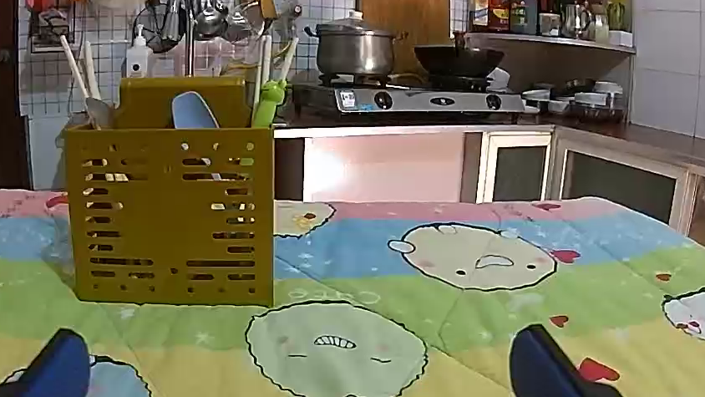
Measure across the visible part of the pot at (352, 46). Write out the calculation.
True span ≈ 23.0 cm
Edge pixels: (317, 42), (392, 46)
Apparent span = √((392 − 317)² + (46 − 42)²) = 75 px
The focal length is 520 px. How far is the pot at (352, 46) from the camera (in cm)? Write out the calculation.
Distance = focal length × true span / apparent span = 520 × 23.0 / 75 = 159.5 cm
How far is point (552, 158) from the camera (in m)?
1.604
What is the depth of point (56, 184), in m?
1.649
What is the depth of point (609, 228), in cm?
48.0
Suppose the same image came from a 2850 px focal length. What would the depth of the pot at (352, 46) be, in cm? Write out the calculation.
Distance = focal length × true span / apparent span = 2850 × 23.0 / 75 = 874.0 cm
